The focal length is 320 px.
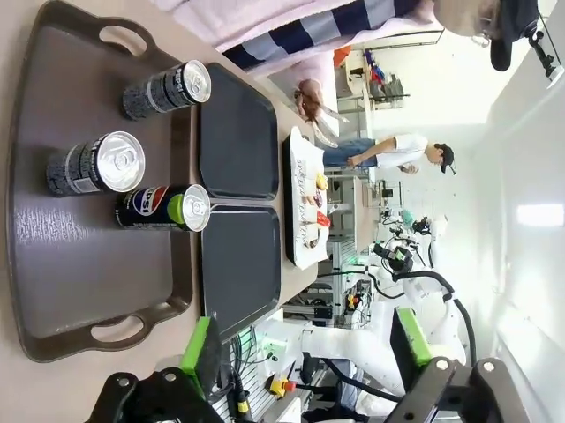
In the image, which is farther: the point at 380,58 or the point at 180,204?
the point at 380,58

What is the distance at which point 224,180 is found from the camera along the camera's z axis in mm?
605

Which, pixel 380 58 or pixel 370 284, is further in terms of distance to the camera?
pixel 380 58

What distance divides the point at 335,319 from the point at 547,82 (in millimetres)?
3159

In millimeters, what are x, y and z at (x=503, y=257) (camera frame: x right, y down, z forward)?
(2659, 371, 3327)

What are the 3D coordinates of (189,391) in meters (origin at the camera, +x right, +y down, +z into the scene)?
(-0.030, 0.049, 0.084)

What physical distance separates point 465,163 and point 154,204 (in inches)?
169.00

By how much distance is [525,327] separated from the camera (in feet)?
8.775

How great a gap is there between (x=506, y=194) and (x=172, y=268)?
4045 millimetres

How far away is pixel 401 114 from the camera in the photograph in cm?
381.6

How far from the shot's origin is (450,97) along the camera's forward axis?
11.479ft

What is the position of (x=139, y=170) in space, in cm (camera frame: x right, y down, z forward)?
(-13.2, -5.1, 25.8)

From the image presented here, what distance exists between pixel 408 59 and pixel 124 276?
4249 millimetres

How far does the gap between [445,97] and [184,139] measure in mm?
4067

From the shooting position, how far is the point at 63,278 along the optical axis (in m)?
0.284

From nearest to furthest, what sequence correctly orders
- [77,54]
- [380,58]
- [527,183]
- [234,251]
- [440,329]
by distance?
[77,54]
[234,251]
[440,329]
[527,183]
[380,58]

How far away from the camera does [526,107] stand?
2.670 metres

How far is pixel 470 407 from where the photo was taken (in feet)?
0.258

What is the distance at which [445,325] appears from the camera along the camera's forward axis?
1044mm

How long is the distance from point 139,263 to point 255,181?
388 millimetres

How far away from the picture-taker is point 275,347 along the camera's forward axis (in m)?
1.067

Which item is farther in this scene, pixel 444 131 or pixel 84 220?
pixel 444 131

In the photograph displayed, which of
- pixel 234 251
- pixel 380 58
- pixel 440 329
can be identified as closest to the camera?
pixel 234 251
